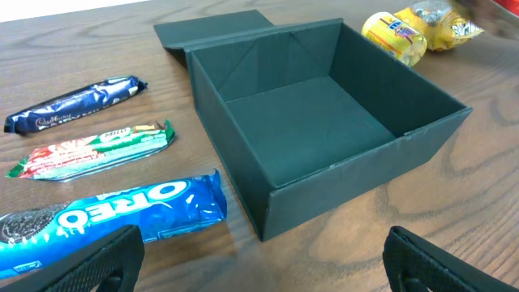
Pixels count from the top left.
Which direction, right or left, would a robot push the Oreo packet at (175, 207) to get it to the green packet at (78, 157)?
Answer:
Left.
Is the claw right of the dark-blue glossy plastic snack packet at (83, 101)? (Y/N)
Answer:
Y.
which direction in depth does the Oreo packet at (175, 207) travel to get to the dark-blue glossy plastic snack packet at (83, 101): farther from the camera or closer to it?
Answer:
Farther.
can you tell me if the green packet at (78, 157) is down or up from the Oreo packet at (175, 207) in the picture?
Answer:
Up.
